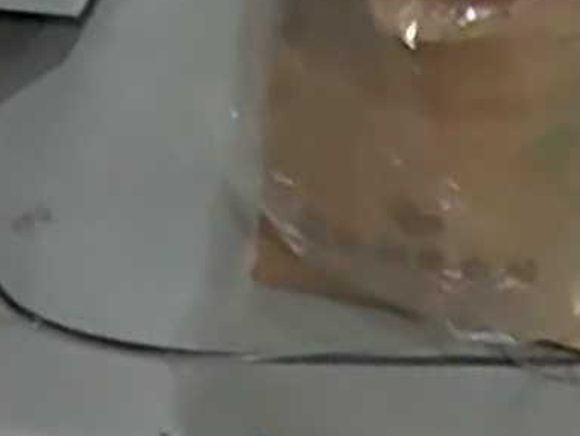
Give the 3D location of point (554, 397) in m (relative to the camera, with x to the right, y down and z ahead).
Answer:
(0.401, 0.272, 1.684)

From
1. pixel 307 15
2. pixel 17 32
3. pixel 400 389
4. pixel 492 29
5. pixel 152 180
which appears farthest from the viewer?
pixel 17 32

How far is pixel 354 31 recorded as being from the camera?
4.964ft

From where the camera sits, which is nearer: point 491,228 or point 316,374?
point 491,228

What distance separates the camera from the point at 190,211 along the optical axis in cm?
232.5

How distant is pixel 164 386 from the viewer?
72.59 inches

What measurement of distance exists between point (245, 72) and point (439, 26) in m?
0.447

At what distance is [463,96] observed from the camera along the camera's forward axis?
1.474 meters

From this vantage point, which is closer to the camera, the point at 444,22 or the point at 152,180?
the point at 444,22

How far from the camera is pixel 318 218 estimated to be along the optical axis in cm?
166.7

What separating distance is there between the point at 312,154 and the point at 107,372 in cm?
55.0

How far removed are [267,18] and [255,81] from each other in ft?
0.421

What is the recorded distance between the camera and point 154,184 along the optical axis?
230.1cm

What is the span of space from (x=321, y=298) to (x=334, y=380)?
6.81 inches

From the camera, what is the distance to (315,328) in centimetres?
192.0

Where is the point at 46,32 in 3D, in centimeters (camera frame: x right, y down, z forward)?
(-63.8, -48.5, 282.0)

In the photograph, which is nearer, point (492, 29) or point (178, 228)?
point (492, 29)

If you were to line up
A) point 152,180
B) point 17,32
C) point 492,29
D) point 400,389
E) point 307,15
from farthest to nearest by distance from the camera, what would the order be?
point 17,32 → point 152,180 → point 400,389 → point 307,15 → point 492,29

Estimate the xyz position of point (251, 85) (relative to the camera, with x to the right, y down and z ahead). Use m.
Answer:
(-0.064, -0.216, 1.784)

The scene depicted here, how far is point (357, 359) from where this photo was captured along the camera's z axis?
186.8 centimetres

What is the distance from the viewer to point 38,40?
2.850 m

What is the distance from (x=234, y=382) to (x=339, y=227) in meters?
0.370

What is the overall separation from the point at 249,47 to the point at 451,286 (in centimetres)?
49.9
